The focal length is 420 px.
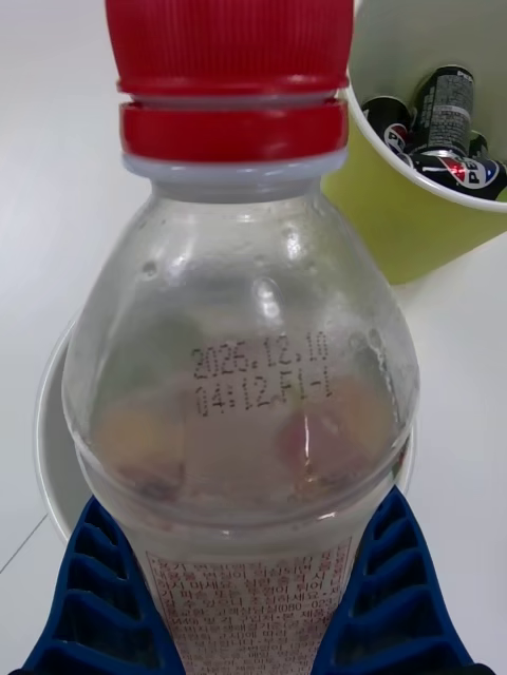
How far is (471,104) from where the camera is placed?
0.34 meters

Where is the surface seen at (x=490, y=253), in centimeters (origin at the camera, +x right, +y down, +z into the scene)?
(27.6, -10.0, 47.8)

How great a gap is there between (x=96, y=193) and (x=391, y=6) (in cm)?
32.9

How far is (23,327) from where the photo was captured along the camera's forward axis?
0.43 m

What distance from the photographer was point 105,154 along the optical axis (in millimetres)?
471

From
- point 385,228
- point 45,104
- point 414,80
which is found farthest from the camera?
point 45,104

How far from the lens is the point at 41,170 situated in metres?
0.47

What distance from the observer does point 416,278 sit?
1.562ft

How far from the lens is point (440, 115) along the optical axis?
34.0cm

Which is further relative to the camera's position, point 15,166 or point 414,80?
point 15,166

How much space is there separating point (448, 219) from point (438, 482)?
29.1cm

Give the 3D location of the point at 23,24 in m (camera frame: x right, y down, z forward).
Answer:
(-0.284, -0.392, 0.512)

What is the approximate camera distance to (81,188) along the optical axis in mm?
462

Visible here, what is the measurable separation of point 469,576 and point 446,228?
358 millimetres

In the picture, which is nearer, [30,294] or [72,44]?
[30,294]

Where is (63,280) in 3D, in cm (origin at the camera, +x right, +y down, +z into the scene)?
(-20.0, -6.3, 43.8)

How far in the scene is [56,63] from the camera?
1.636 feet

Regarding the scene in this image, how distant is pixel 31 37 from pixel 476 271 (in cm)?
61.0

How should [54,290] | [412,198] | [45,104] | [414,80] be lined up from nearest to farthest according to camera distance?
[412,198] → [414,80] → [54,290] → [45,104]

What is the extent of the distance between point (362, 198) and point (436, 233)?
6.0 cm

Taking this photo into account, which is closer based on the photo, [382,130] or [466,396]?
[382,130]

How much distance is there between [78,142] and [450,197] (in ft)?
1.36

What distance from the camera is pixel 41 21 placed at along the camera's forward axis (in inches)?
20.15
